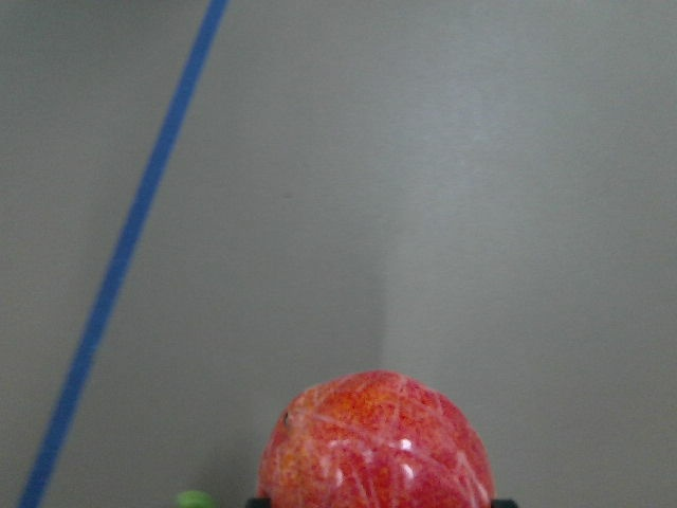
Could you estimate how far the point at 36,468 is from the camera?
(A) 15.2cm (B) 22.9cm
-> B
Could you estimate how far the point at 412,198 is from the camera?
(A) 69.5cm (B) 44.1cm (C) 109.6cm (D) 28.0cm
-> D
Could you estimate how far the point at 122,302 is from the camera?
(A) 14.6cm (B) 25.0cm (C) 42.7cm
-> B
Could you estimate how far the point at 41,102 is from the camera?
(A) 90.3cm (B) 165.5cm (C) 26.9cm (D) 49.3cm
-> C
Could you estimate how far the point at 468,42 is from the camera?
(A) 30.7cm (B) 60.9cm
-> A
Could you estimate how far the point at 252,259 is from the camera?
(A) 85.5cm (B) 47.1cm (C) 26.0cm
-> C
